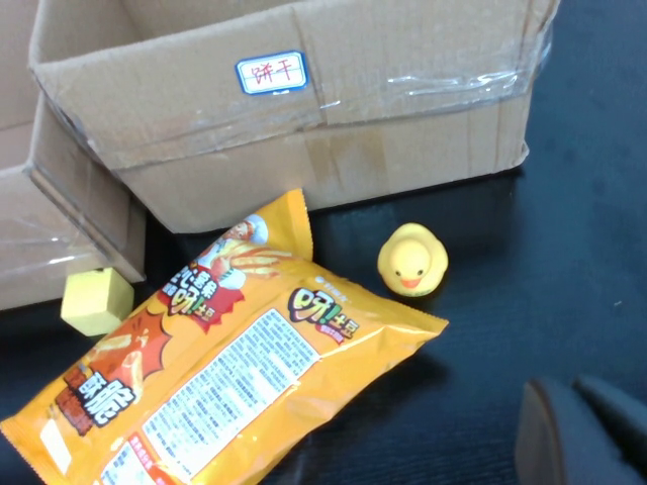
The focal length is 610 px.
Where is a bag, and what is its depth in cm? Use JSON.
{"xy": [213, 384], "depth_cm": 35.1}
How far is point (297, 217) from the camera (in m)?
0.442
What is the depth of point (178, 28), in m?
0.523
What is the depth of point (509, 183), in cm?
46.2
